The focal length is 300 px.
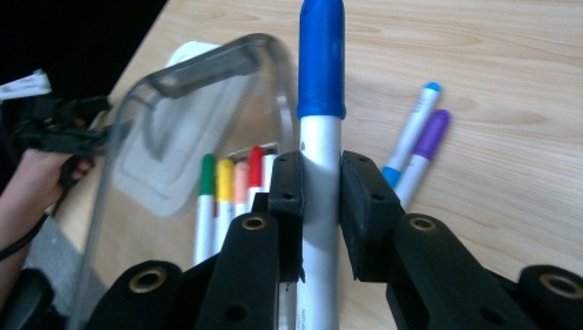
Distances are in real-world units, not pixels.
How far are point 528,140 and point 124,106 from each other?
0.331 metres

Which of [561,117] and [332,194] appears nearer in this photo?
[332,194]

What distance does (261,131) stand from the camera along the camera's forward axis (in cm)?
34.7

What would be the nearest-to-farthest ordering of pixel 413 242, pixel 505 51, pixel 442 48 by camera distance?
1. pixel 413 242
2. pixel 505 51
3. pixel 442 48

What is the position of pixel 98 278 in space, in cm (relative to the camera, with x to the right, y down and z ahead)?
(-14.0, 8.3, 21.6)

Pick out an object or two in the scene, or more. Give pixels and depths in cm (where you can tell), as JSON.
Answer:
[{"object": "light-blue marker", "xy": [414, 131], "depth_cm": 25.8}, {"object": "purple marker", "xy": [428, 145], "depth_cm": 24.7}, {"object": "blue-capped white marker", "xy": [319, 103], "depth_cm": 9.9}, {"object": "clear grey bin", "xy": [200, 103]}]

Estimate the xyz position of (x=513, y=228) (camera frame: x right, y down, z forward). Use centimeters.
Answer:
(16.3, 4.7, 21.7)

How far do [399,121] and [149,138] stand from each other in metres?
0.333

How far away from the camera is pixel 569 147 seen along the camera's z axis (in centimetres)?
21.9

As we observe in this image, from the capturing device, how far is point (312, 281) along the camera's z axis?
0.095 meters

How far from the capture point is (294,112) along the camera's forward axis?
0.598 feet

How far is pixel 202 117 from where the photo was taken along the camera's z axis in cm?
38.8

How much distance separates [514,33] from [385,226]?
0.944ft

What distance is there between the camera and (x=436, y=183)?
250 millimetres

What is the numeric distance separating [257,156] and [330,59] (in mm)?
220

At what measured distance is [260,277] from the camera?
57 mm

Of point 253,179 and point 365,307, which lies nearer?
point 365,307

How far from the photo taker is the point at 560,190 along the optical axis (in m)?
0.213
